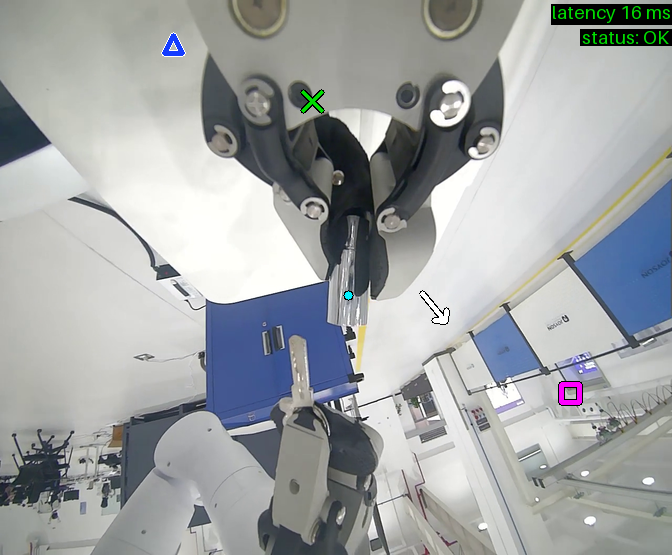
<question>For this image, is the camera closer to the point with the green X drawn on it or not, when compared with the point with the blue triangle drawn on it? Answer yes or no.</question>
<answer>Yes.</answer>
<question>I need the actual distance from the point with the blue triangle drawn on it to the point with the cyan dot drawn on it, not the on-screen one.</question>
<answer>29.9 cm.</answer>
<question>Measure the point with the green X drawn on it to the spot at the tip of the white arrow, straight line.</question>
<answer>416.8 cm.</answer>
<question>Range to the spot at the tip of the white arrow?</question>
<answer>387.3 cm.</answer>
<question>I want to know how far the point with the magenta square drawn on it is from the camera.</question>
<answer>487.3 cm.</answer>
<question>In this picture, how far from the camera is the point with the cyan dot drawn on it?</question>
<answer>11.4 cm.</answer>
